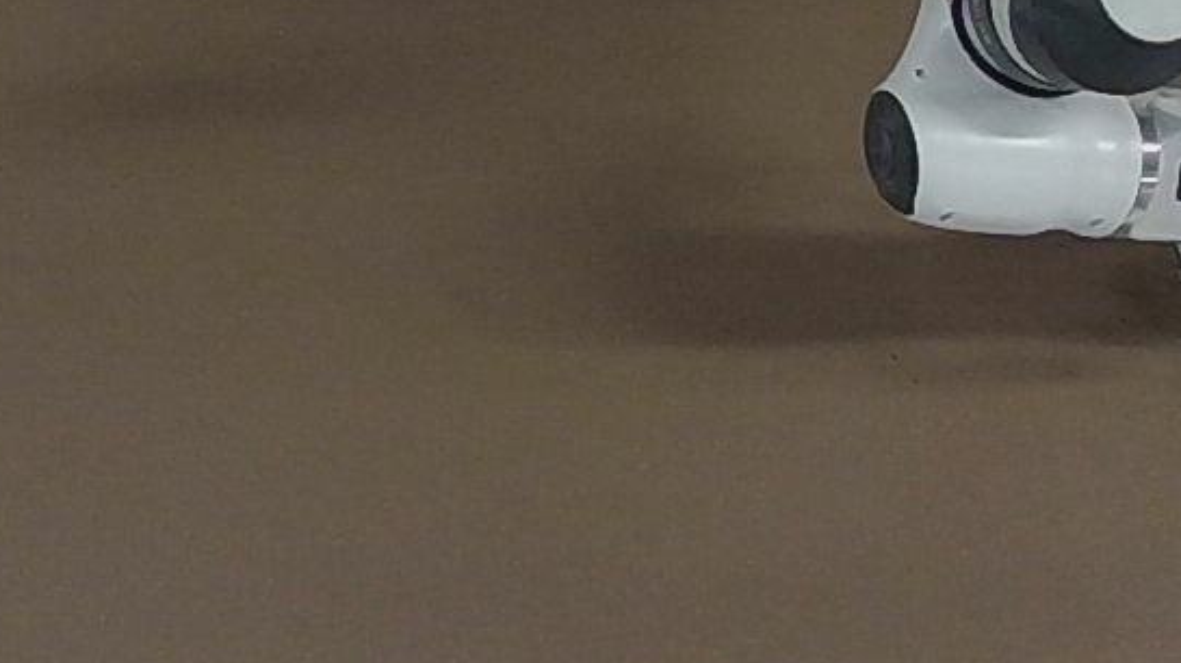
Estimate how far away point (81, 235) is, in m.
1.018
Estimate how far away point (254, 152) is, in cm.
106.8
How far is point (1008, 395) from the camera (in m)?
0.949
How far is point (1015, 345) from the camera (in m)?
0.970
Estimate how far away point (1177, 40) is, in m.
0.631
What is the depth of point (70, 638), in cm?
84.6
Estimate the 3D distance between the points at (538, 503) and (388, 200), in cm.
26.8
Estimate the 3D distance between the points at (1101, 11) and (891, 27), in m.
0.528
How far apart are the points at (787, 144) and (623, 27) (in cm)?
17.5
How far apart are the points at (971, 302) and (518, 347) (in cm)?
34.0
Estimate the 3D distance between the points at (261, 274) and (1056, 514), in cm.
58.4
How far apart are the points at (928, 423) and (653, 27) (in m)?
0.401
